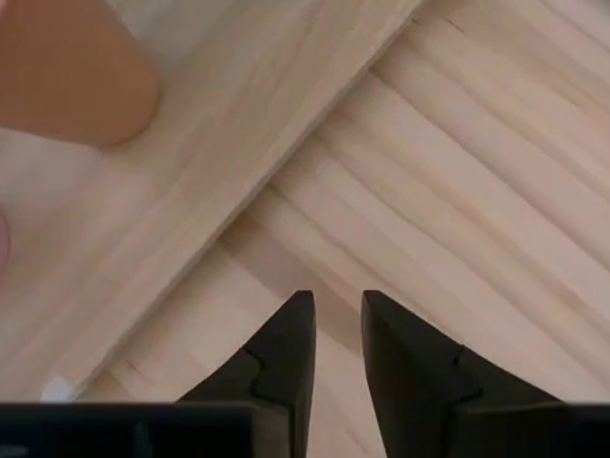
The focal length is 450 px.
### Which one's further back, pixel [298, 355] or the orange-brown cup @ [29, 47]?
the orange-brown cup @ [29, 47]

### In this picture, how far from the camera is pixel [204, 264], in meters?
approx. 0.282 m

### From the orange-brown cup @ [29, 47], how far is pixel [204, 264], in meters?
approx. 0.163 m

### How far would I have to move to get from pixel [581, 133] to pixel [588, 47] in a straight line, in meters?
approx. 0.051 m

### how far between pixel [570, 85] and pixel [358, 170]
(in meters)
approx. 0.133 m

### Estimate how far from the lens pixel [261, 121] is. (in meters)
approx. 0.243 m

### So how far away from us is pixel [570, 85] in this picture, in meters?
approx. 0.262 m

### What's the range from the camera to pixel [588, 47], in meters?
approx. 0.262 m

